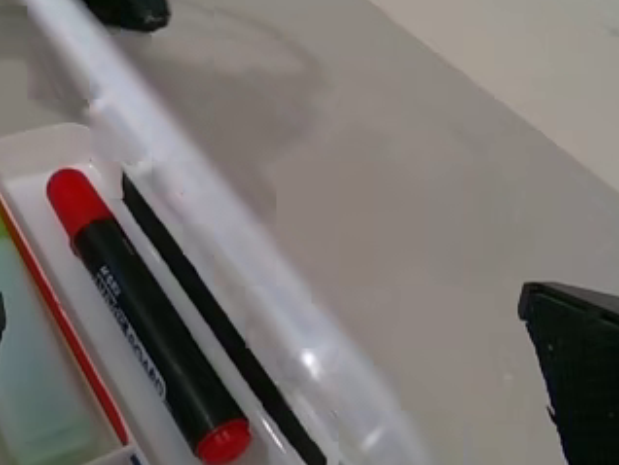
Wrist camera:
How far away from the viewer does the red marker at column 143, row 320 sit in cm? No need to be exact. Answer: The red marker at column 143, row 320 appears at a camera distance of 25 cm.
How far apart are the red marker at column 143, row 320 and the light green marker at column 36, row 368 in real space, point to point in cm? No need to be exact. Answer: A straight line from the red marker at column 143, row 320 to the light green marker at column 36, row 368 would be 4 cm long.
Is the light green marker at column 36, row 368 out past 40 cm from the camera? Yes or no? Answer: no
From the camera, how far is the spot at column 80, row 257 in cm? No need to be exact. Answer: The z-distance from the camera to the spot at column 80, row 257 is 27 cm.
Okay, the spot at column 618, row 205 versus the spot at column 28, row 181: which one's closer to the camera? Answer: Between the spot at column 618, row 205 and the spot at column 28, row 181, the one that comes first in depth is the spot at column 28, row 181.
